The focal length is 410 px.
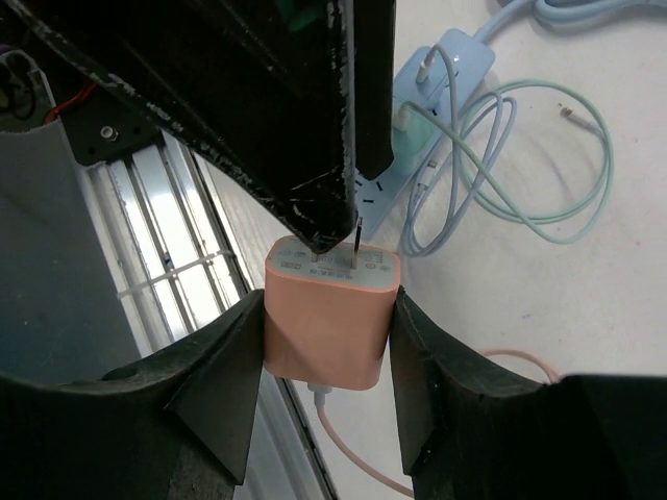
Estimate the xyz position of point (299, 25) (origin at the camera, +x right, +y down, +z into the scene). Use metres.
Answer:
(-0.008, -0.042, 0.077)

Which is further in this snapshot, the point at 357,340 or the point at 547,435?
the point at 357,340

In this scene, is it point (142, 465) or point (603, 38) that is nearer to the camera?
point (142, 465)

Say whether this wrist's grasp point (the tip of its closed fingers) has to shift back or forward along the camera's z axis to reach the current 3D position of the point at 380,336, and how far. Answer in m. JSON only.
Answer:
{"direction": "back", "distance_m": 0.023}

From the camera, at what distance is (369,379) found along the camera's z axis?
0.132 m

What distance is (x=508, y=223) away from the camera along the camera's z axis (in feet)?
1.032

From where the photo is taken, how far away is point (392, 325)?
0.128 metres

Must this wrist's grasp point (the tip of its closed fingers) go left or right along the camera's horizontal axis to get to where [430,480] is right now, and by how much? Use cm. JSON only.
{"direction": "right", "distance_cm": 2.3}

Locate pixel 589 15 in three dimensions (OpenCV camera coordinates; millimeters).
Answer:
(191, -180, 313)

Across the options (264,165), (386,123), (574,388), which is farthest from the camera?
(386,123)

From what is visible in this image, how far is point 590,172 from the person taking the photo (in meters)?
0.317

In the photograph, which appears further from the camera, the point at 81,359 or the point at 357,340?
the point at 81,359

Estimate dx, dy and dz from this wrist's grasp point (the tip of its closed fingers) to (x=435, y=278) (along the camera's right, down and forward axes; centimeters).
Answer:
(7.6, 0.5, 16.2)

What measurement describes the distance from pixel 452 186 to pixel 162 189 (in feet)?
0.751

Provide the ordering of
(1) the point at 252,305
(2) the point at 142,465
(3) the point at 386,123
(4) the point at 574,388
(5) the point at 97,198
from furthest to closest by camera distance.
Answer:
(5) the point at 97,198, (3) the point at 386,123, (1) the point at 252,305, (2) the point at 142,465, (4) the point at 574,388

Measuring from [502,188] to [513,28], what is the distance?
0.137 m

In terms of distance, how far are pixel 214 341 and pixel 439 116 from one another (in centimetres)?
25.8

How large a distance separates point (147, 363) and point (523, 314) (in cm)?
28.4

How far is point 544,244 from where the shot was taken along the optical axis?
1.021 ft

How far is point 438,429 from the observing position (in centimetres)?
6.6

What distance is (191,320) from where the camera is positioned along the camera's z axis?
1.026 feet

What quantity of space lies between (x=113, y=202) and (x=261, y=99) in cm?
29.5

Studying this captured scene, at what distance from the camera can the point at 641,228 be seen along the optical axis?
309 mm

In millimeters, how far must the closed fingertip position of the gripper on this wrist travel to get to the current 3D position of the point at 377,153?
60

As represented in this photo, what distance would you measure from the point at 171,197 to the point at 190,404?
0.285 m

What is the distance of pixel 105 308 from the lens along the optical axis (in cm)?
31.7

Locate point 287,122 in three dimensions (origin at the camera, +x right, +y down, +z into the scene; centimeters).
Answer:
(-1.2, -2.7, 8.7)
